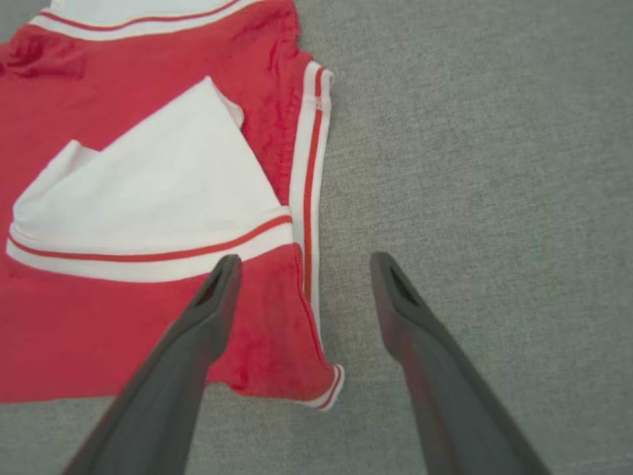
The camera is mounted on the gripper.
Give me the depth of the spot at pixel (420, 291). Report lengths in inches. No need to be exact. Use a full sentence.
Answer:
The image puts the spot at pixel (420, 291) at a depth of 6 inches.
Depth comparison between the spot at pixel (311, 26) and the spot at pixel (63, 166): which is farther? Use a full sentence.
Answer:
Out of the spot at pixel (311, 26) and the spot at pixel (63, 166), the one further from the camera is the spot at pixel (311, 26).
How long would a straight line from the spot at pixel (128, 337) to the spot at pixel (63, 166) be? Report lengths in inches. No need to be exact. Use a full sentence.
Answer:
The spot at pixel (128, 337) and the spot at pixel (63, 166) are 4 inches apart.
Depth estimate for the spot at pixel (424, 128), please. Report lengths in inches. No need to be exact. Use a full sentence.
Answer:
Along the camera's viewing axis, the spot at pixel (424, 128) is 6 inches out.
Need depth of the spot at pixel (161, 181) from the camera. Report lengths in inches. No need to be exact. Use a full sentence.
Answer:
Looking through the camera, the spot at pixel (161, 181) is about 6 inches away.
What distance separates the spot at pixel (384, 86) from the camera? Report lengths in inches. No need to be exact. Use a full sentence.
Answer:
The range from the camera to the spot at pixel (384, 86) is 6 inches.
